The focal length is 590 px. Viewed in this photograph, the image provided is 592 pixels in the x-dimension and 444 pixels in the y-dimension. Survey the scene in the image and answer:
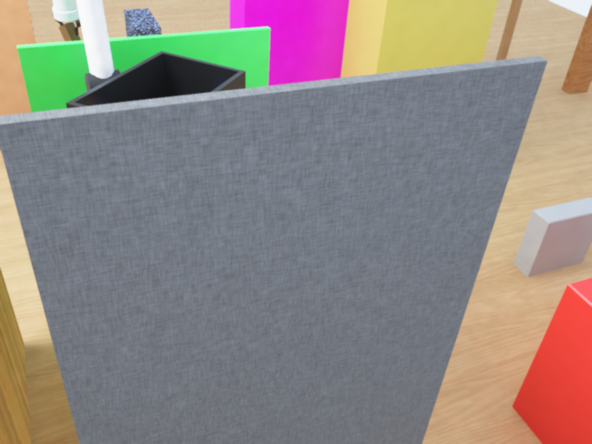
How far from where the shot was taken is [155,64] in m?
1.60

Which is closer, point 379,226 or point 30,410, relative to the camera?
point 379,226

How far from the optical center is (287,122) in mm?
758

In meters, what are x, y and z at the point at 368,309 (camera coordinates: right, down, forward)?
(0.129, 0.156, 1.054)

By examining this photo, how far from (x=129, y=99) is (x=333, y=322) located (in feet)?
2.82

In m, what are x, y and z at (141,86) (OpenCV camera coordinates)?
(-0.408, -0.359, 1.571)

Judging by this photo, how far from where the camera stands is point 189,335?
91.5 cm

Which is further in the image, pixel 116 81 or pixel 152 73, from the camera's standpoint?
pixel 152 73

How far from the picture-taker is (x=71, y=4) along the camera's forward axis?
184.0 cm

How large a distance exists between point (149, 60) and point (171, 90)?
0.12 m

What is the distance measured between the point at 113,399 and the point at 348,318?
0.41 meters

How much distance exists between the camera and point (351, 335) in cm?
107.9

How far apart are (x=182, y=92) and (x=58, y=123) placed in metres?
1.05

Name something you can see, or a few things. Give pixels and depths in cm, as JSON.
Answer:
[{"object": "block", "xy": [69, 32], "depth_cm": 190.5}]

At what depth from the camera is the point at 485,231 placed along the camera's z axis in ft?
3.46

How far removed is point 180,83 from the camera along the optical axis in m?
1.65

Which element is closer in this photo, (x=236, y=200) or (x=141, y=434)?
(x=236, y=200)

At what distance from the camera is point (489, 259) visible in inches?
101.37
